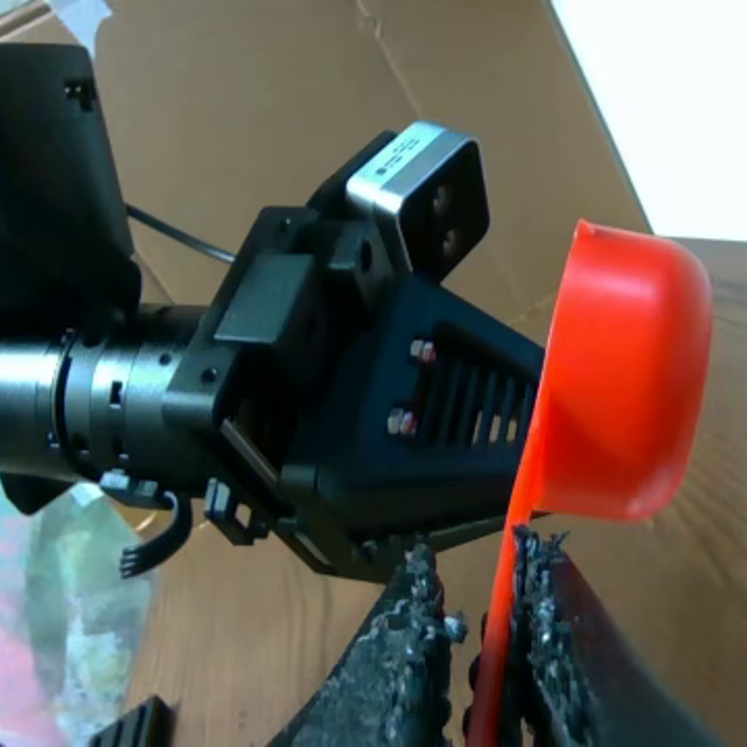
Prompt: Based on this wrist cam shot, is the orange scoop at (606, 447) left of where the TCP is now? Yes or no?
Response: No

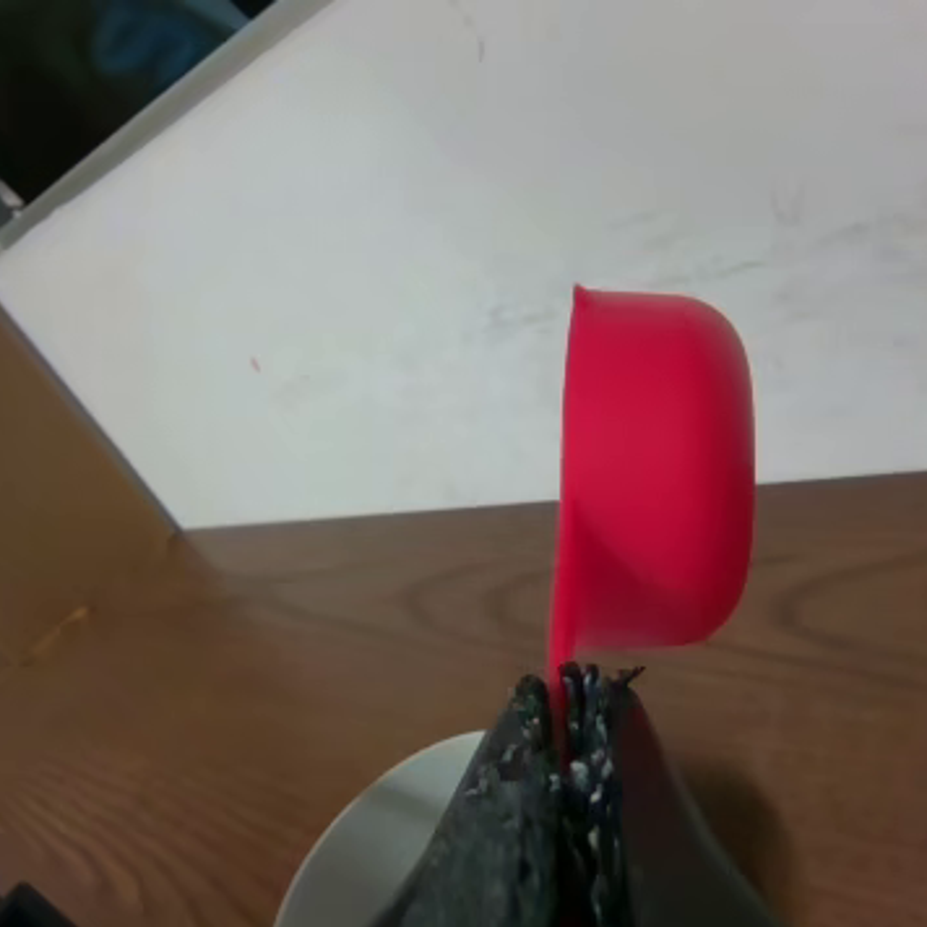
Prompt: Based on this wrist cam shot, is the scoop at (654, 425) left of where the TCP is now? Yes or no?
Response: No

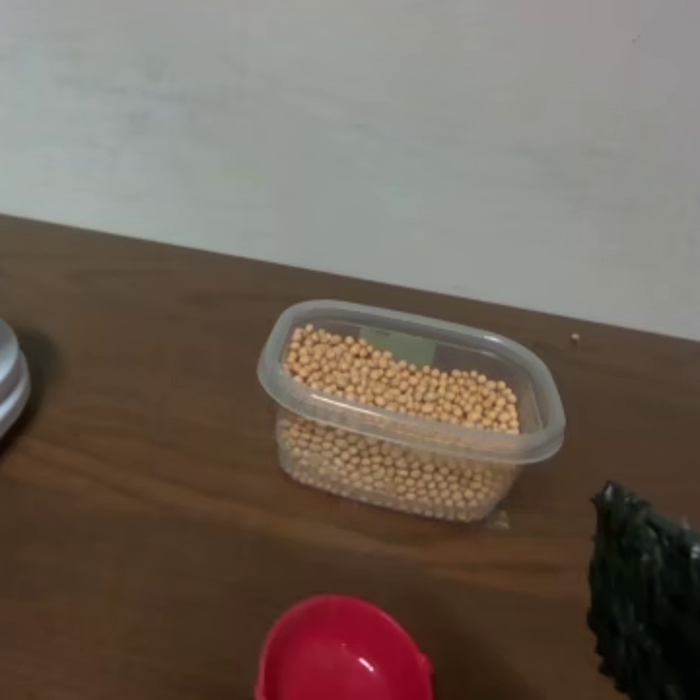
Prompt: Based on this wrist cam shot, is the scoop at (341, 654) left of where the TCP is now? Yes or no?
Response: No

